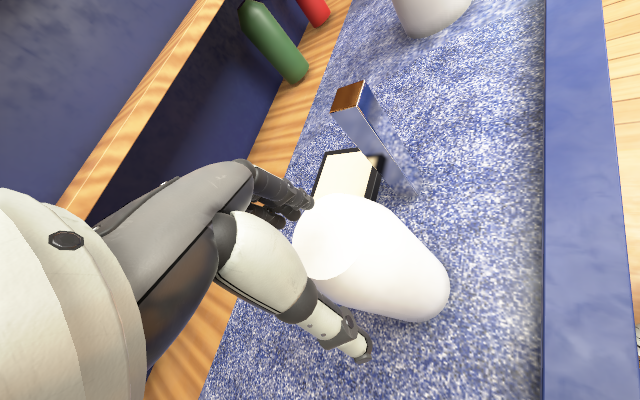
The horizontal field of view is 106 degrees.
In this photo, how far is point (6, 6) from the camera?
50.3cm

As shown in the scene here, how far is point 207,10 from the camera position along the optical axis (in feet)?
1.76

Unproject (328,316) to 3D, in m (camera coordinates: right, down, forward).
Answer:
(0.003, 0.047, 0.098)

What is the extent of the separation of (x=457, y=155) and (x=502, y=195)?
100 millimetres

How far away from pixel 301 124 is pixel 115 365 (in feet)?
2.70

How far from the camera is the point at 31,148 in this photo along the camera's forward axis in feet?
1.75

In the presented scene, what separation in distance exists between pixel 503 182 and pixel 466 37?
36.3 centimetres

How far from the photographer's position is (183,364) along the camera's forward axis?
0.64 meters

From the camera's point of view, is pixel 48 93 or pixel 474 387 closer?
pixel 474 387

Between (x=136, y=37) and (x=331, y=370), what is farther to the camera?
(x=136, y=37)

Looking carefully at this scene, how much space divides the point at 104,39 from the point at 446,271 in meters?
0.93

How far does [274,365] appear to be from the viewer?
1.487ft

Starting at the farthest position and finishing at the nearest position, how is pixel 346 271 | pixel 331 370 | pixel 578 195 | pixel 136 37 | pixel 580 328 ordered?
1. pixel 136 37
2. pixel 331 370
3. pixel 578 195
4. pixel 580 328
5. pixel 346 271

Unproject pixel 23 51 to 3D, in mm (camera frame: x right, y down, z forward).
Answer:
(-634, -318, 521)

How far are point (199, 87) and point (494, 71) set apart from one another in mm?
807

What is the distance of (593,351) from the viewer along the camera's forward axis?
0.723 feet

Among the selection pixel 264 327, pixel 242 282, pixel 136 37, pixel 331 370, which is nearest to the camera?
pixel 242 282

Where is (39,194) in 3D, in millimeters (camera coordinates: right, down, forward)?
(-625, -12, 542)

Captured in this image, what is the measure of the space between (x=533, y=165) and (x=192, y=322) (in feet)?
2.80

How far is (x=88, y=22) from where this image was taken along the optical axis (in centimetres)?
59.6

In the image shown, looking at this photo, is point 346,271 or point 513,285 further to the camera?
point 513,285

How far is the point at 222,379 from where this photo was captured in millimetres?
512

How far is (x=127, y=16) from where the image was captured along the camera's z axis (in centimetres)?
65.3
